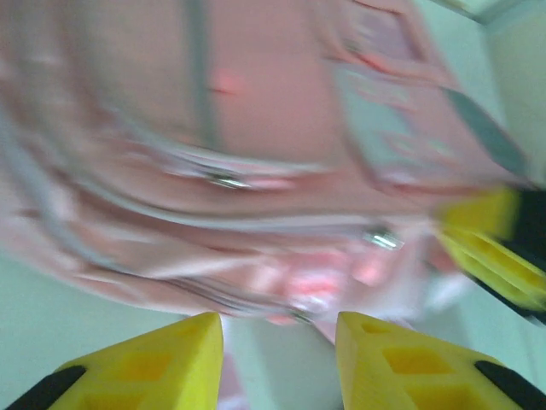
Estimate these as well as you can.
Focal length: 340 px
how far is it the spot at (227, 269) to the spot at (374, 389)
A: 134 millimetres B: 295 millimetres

A

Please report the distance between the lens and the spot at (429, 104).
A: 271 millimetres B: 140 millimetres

A

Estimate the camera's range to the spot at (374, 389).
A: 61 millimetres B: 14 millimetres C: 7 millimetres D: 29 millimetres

A

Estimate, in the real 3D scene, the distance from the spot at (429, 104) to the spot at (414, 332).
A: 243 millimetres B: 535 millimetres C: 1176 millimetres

A

